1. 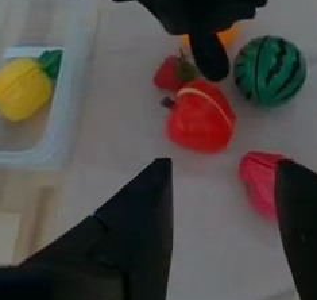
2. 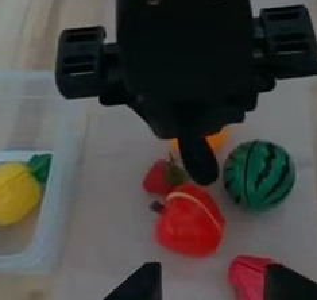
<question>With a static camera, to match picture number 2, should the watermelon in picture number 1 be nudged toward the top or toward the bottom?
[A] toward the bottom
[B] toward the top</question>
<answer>[A] toward the bottom</answer>
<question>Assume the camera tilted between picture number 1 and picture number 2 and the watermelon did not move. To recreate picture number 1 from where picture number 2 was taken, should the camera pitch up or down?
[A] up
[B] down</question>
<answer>[B] down</answer>
